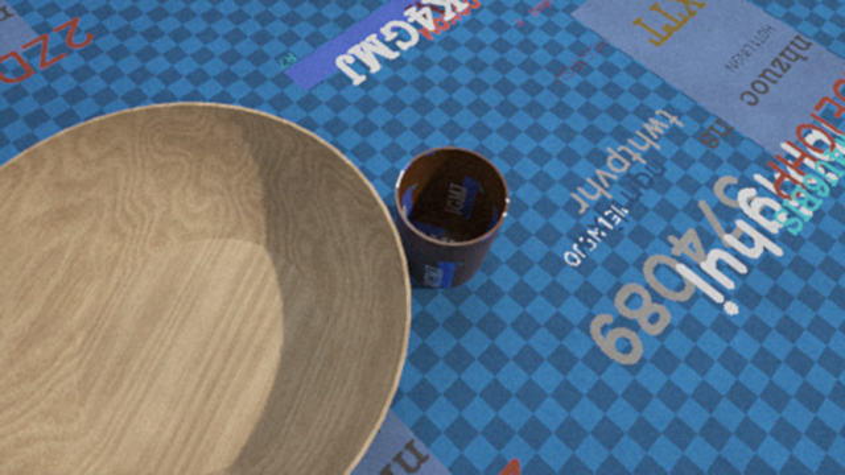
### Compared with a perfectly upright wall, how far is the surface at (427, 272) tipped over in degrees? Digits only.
4

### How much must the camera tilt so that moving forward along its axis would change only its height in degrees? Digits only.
26

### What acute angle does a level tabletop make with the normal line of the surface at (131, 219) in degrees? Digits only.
45

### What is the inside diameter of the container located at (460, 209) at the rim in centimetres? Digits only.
5.0

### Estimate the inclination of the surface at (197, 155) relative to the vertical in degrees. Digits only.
32

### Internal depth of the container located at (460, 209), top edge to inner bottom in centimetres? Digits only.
5.6

